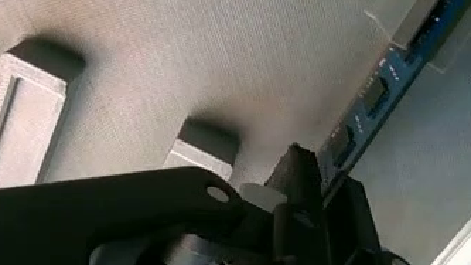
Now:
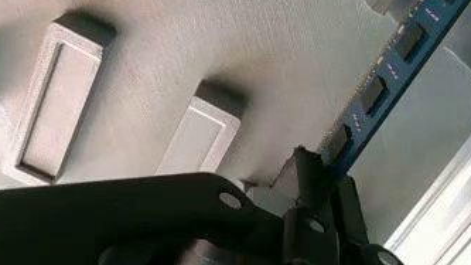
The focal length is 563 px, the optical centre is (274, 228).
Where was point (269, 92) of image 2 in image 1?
[266, 132]
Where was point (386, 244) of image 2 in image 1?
out of view
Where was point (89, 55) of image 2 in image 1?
[51, 92]
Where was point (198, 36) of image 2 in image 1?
[182, 66]
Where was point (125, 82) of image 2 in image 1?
[97, 120]
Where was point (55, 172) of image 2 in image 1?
hidden
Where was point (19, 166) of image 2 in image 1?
out of view
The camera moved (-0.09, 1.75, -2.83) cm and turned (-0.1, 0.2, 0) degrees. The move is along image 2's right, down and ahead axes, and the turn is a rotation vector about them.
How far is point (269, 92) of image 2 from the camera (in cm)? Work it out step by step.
In image 1: (266, 132)
Lens distortion: small
Corrected for the turn = (266, 132) rotated by (0.1, -0.2, 0) degrees = (264, 131)
Shift in y = 131 − 92 = 39 px
Pixels from centre = 131 − 228 = -97 px
Depth = (focal length × move down − pixels from centre × move ahead) ÷ shift = (563 × 1.75 − (-97) × (-2.83)) ÷ 39 = (985.25 − 274.51) ÷ 39 = 710.74 ÷ 39 = 18.2 cm
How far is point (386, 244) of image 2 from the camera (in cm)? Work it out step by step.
In image 1: out of view, so can't triangulate
Depth ≈ 22.3 cm
